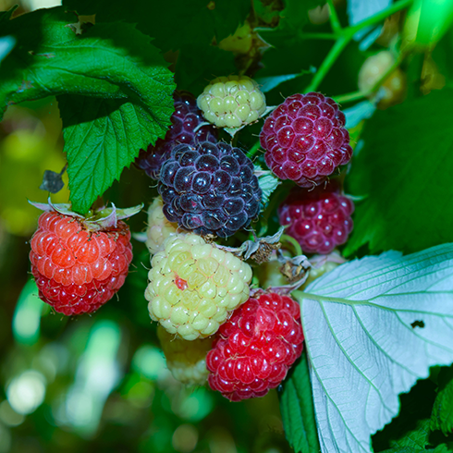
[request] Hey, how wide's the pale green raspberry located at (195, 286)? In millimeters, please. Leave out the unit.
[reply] 14
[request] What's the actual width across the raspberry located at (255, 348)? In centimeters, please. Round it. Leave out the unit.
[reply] 1
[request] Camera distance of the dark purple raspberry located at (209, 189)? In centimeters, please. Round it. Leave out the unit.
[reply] 8
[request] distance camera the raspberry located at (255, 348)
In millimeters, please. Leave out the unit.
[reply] 92
